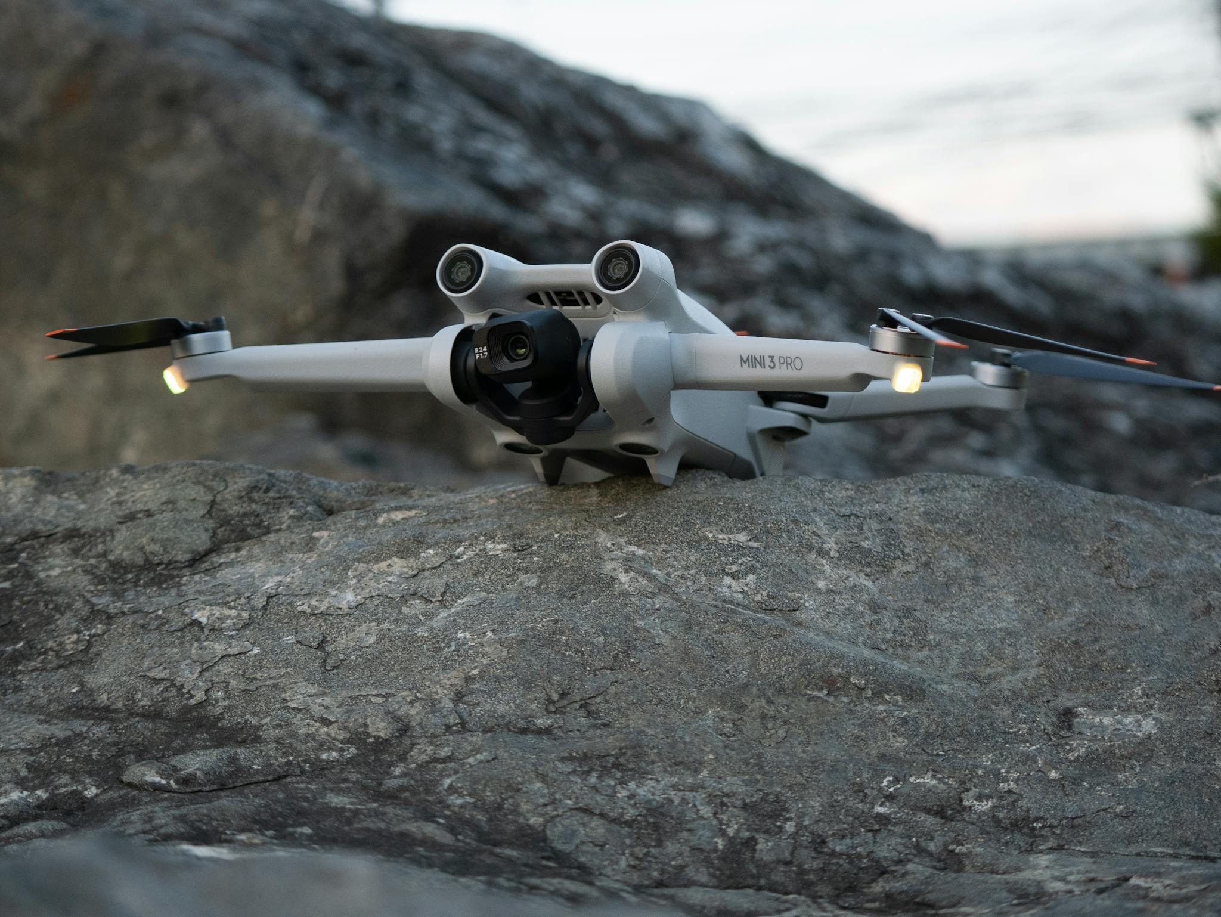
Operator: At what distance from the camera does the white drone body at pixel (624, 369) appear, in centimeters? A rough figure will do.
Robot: 52 centimeters
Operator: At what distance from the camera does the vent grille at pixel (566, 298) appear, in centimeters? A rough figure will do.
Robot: 55 centimeters
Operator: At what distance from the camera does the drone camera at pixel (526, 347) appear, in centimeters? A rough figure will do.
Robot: 52 centimeters
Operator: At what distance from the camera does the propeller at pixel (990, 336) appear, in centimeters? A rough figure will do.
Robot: 54 centimeters
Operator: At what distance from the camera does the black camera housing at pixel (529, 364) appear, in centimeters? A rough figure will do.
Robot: 52 centimeters
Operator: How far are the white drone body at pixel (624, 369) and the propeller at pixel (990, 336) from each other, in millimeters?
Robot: 108 millimeters
